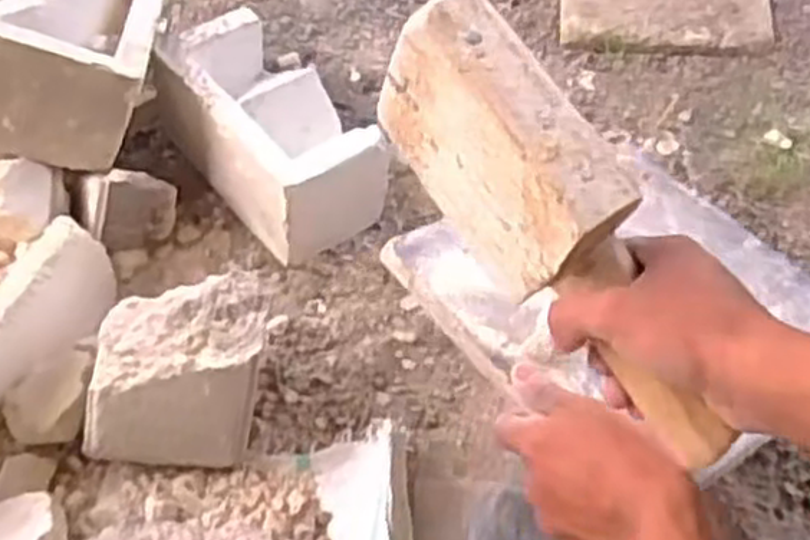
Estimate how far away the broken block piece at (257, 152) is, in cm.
83.5
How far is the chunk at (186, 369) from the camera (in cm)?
66.1
